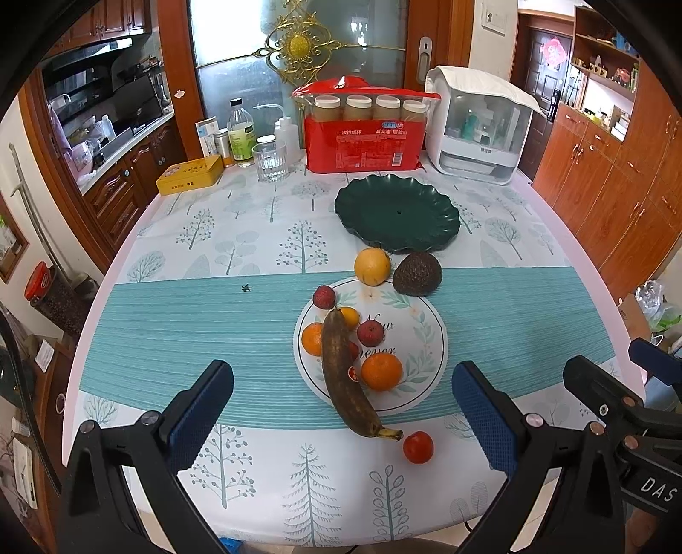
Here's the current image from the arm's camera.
depth order the surface at (x=401, y=131) vs the surface at (x=308, y=307) - farther ... The surface at (x=401, y=131)
depth order the surface at (x=463, y=310) vs the surface at (x=472, y=258) - farther ... The surface at (x=472, y=258)
depth order the surface at (x=335, y=355) vs the surface at (x=167, y=287) - farther ... The surface at (x=167, y=287)
the surface at (x=307, y=194) camera depth ... 53.9 cm
point-to-point distance the surface at (x=401, y=131)–the surface at (x=335, y=355) ... 51.5 cm
